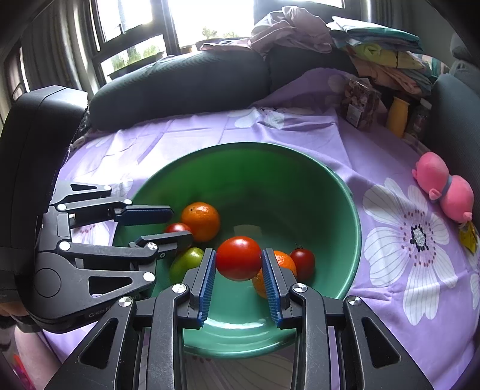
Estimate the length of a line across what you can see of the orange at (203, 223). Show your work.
Physical size ≈ 4.4 cm
Opposite edges: (190, 204), (213, 237)
Size in pixels = √((213 - 190)² + (237 - 204)²) = 40 px
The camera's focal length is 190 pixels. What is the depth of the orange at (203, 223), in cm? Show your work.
Distance = focal length · physical size / size in pixels = 190 · 4.4 / 40 = 20.9 cm
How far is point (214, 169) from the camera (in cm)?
22.1
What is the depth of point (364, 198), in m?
0.223
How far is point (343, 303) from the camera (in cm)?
6.6
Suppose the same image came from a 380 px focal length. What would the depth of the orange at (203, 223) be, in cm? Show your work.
Distance = focal length · physical size / size in pixels = 380 · 4.4 / 40 = 41.8 cm
